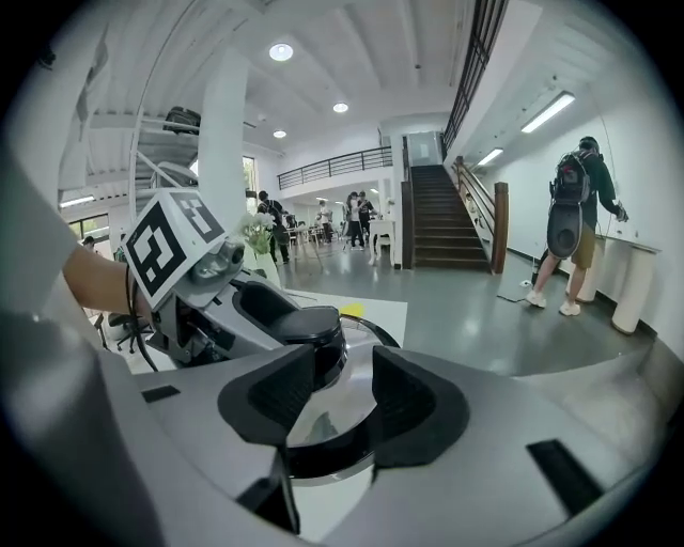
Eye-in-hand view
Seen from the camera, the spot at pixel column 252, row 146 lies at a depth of 5.579 metres.
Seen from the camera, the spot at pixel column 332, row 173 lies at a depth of 6.354 metres.
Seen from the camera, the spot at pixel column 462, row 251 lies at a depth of 2.266 metres.
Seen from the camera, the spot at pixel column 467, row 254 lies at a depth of 2.199 metres.
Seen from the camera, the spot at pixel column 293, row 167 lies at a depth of 6.663 metres.
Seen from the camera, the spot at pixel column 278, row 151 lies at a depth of 6.421 metres.
